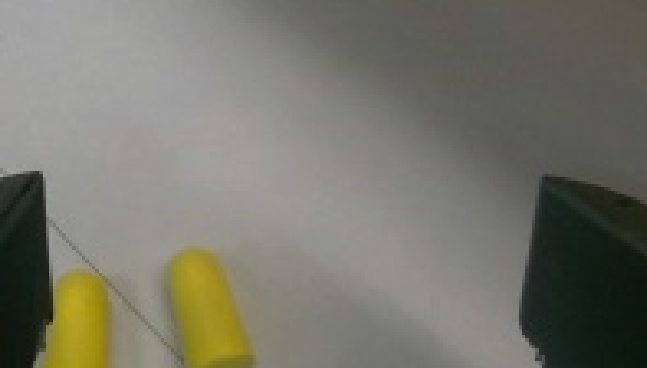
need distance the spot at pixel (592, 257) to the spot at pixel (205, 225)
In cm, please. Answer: 8.0
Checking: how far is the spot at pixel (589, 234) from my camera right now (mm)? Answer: 91
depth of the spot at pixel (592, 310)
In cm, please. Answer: 9.1
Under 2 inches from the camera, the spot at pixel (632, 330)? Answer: Nope
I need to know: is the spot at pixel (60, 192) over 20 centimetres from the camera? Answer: Nope
